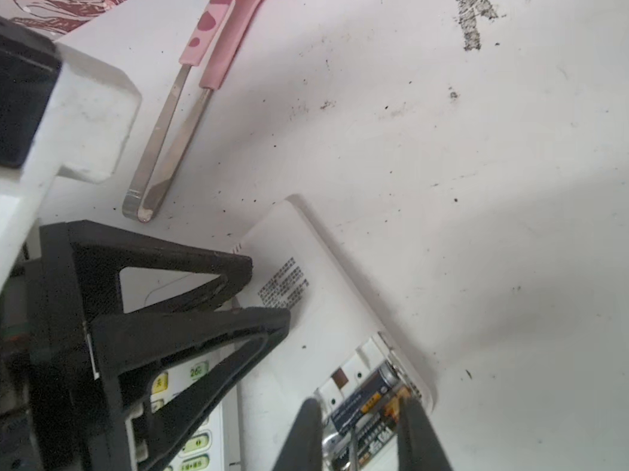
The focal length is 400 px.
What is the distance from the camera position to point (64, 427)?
13.4 cm

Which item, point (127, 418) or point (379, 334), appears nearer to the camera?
point (127, 418)

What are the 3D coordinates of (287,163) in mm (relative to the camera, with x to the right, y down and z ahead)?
(-15, -45, 261)

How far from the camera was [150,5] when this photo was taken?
0.427 metres

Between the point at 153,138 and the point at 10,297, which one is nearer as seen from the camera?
the point at 10,297

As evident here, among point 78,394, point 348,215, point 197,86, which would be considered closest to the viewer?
point 78,394

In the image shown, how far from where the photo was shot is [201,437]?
0.683 ft

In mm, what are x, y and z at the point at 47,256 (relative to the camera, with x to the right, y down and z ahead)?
(-96, 6, 162)

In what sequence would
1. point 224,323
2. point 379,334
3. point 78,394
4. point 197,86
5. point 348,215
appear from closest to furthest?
point 78,394
point 224,323
point 379,334
point 348,215
point 197,86

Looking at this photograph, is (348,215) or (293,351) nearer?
(293,351)

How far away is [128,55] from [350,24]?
0.815ft

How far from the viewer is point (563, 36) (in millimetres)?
194

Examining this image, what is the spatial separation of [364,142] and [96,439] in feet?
0.577

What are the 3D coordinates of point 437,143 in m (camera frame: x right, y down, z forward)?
(0.069, -0.048, 0.213)

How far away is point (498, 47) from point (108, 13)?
44.4 cm

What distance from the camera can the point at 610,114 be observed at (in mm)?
172

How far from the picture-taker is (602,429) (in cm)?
14.5

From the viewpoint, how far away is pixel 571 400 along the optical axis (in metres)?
0.152

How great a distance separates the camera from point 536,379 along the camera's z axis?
6.28 inches

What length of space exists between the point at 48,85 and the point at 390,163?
16.1 cm

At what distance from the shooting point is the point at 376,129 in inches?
9.26

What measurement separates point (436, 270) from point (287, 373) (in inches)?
3.26

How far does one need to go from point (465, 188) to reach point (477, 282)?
4.6 cm
